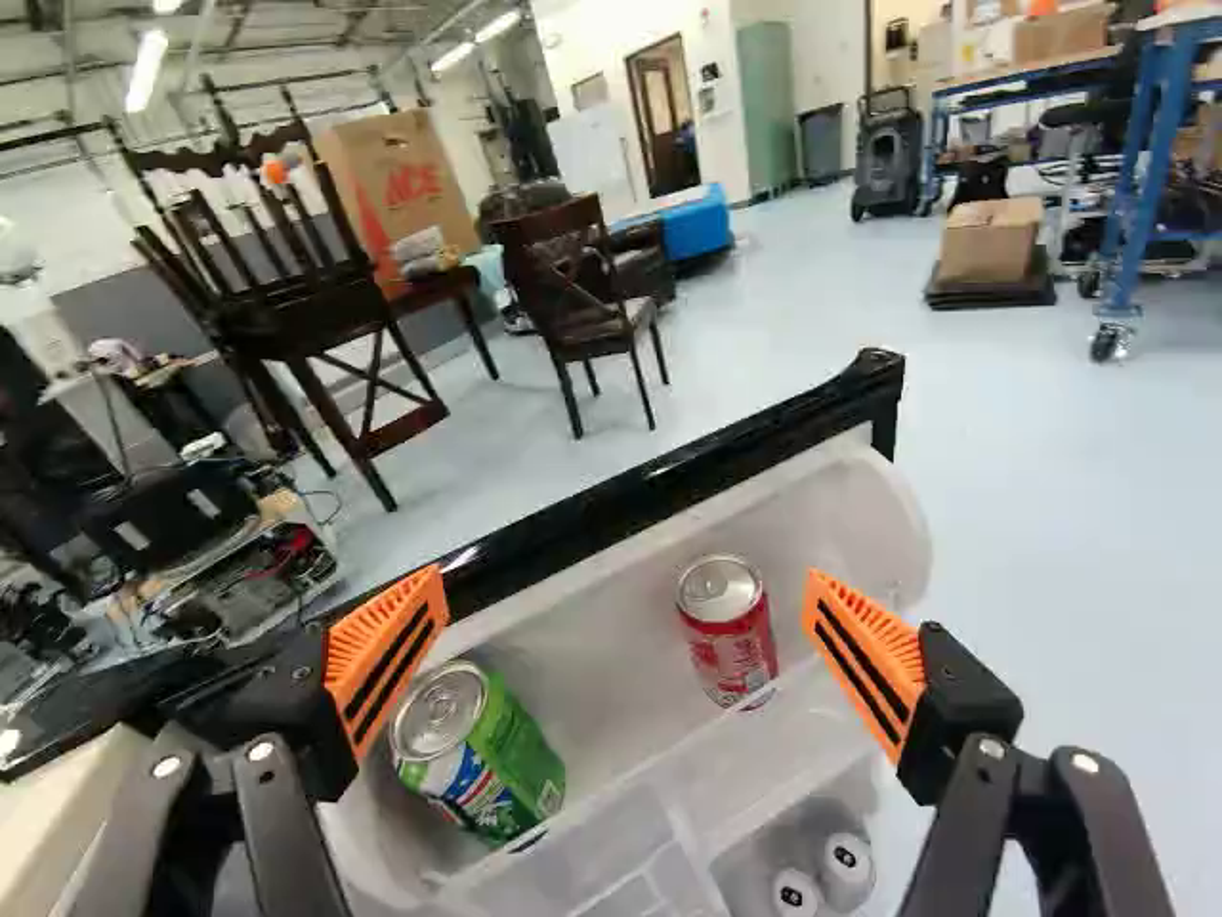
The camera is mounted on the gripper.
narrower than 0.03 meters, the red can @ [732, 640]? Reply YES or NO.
NO.

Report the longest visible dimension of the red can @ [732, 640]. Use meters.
0.096 meters.

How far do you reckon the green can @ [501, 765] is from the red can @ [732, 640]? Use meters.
0.142 meters.

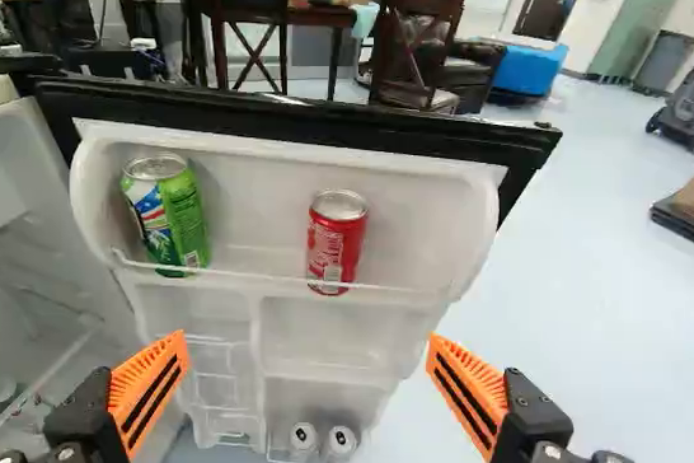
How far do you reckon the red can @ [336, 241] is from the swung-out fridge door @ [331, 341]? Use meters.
0.225 meters.

